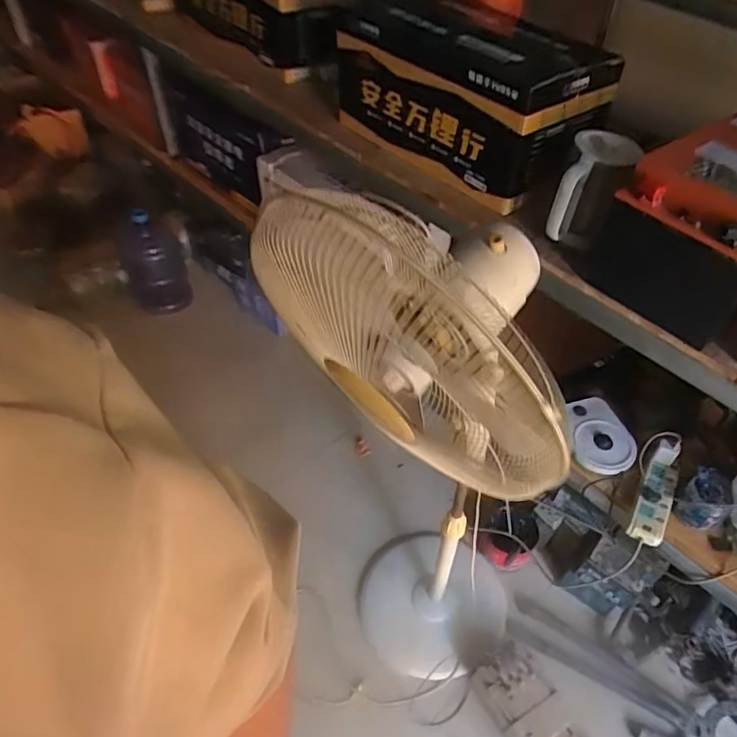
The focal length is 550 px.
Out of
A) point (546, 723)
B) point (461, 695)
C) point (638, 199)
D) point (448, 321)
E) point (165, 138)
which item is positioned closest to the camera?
point (448, 321)

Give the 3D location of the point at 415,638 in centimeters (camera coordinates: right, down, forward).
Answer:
(11.9, 67.6, 129.6)

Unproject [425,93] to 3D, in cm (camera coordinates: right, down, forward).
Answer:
(12.3, -53.8, 115.4)

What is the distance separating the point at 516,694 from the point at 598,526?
467 mm

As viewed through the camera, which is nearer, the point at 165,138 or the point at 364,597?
the point at 364,597

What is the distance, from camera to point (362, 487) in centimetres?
172.8

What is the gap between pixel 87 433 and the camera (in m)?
0.159

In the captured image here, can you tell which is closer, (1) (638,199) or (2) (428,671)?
(1) (638,199)

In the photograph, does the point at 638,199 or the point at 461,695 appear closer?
the point at 638,199

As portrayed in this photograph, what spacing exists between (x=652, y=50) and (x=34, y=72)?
2.275 metres

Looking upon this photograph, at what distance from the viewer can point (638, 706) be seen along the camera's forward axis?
1.177 metres

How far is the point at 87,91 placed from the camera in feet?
7.524

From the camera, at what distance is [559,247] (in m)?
1.088

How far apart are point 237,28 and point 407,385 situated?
127.7 cm

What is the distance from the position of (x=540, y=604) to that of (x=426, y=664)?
1.133 ft

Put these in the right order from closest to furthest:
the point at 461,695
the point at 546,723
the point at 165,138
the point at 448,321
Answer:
the point at 448,321, the point at 546,723, the point at 461,695, the point at 165,138

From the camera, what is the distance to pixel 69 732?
0.490 feet

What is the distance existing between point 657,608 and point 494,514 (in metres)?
0.495

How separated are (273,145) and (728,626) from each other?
1.790 meters

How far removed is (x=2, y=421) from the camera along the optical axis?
0.472 ft

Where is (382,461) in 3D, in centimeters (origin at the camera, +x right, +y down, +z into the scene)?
(5.4, 30.2, 172.4)

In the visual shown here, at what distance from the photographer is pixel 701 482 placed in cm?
110.3

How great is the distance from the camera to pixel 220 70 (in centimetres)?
149.3
